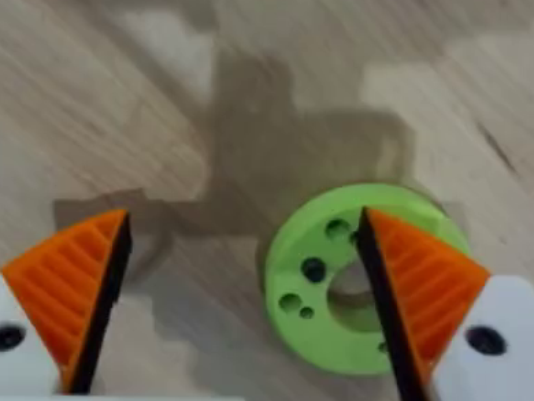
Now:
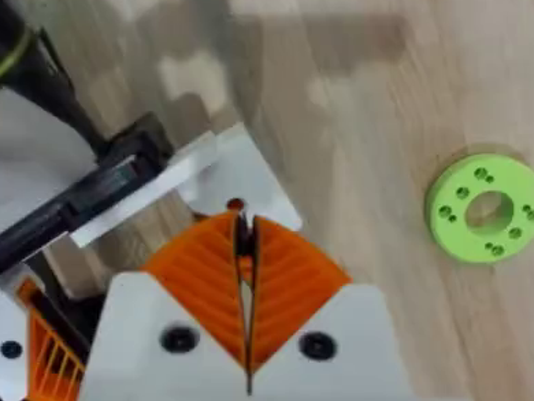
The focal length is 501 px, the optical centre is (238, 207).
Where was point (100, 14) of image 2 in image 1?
out of view
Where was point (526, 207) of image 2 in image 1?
hidden
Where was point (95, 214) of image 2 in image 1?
moved
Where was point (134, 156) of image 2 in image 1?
moved
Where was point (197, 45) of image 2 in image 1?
out of view
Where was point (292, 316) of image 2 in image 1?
on the gripper
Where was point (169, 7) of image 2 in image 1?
out of view
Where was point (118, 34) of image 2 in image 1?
out of view
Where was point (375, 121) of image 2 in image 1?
hidden
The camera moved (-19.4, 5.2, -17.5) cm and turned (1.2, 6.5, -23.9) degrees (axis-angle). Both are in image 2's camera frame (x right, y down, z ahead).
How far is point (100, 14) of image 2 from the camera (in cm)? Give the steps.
In image 1: out of view, so can't triangulate
Depth by eye ≈ 36.8 cm
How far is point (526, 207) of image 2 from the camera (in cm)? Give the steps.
In image 1: hidden, so can't triangulate
Depth by eye ≈ 39.1 cm
